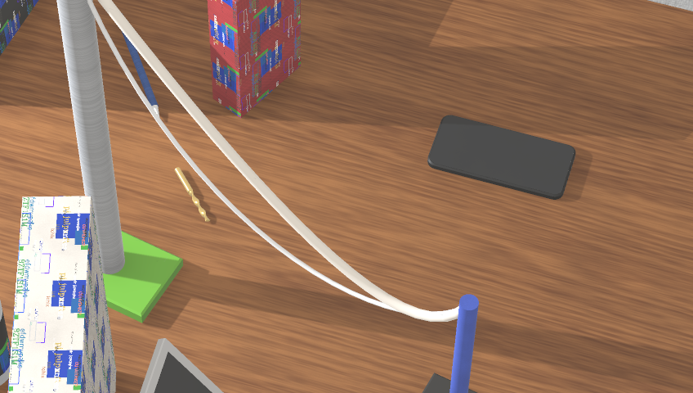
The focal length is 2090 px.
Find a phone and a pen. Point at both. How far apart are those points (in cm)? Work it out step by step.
Phone: pixel (502, 156), depth ≈ 210.9 cm
Pen: pixel (142, 74), depth ≈ 216.5 cm
Gap across the image ≈ 37.8 cm
Depth gap = 216.5 − 210.9 = 5.6 cm
Distance = √(gap across the image² + depth gap²) = √(37.8² + 5.6²) = 38.2 cm
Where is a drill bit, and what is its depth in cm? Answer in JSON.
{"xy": [190, 192], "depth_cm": 208.1}
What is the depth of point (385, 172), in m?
2.105
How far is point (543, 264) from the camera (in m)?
2.042
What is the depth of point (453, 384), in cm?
185.1
